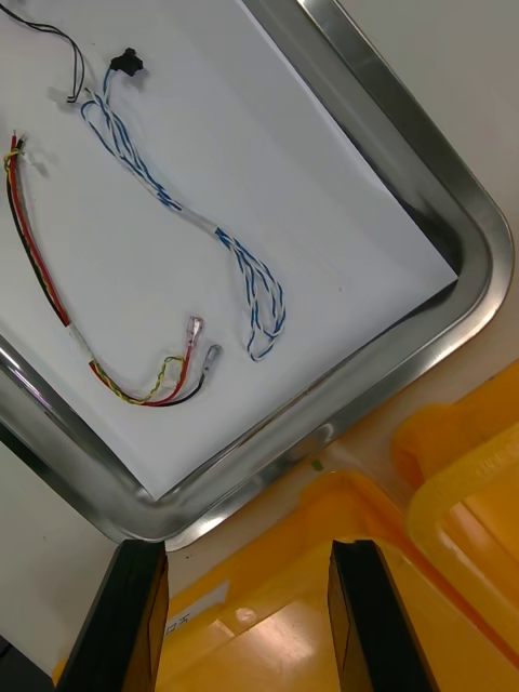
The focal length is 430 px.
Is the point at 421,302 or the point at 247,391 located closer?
the point at 421,302

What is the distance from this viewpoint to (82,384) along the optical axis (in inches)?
9.84

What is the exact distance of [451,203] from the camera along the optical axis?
17.8 cm

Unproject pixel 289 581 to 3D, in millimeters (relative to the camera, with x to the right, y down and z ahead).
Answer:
(18, 109, 196)

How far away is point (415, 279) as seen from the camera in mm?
212

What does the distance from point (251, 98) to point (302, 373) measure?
138 millimetres

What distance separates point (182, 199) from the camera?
8.43 inches

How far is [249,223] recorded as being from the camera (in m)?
0.214

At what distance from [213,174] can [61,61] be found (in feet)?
0.294

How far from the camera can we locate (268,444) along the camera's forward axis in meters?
0.229

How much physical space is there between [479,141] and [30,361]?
0.263m

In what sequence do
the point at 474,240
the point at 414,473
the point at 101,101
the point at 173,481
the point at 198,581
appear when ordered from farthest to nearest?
the point at 198,581 > the point at 173,481 > the point at 414,473 > the point at 101,101 > the point at 474,240

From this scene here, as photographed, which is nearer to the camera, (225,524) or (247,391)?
(247,391)

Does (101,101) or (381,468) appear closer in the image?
(101,101)

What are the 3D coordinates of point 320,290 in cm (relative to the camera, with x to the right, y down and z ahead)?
(3.6, -2.8, 21.9)

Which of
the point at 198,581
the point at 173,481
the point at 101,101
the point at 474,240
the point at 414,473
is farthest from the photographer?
the point at 198,581

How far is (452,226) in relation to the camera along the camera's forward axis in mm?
191

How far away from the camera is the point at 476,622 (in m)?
0.195

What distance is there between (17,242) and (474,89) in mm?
238

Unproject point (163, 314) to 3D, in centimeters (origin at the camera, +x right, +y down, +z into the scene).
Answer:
(-4.7, -1.7, 23.2)

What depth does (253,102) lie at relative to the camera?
0.198 metres

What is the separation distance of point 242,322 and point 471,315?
110mm

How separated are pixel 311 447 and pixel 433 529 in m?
0.064
